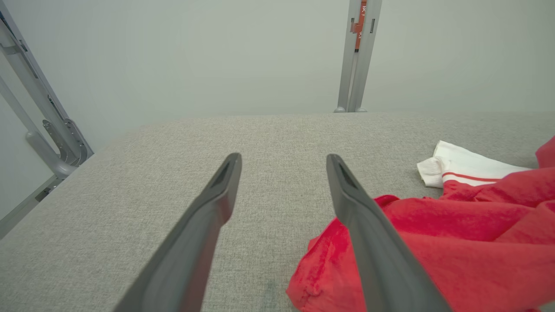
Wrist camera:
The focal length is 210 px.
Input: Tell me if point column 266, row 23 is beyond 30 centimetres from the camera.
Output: yes
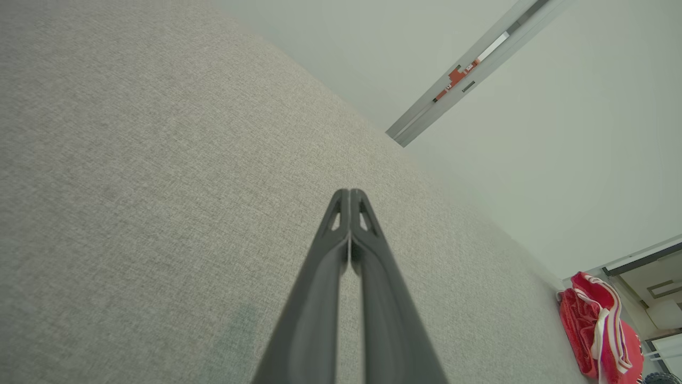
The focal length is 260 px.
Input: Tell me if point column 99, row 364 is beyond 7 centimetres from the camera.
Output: yes
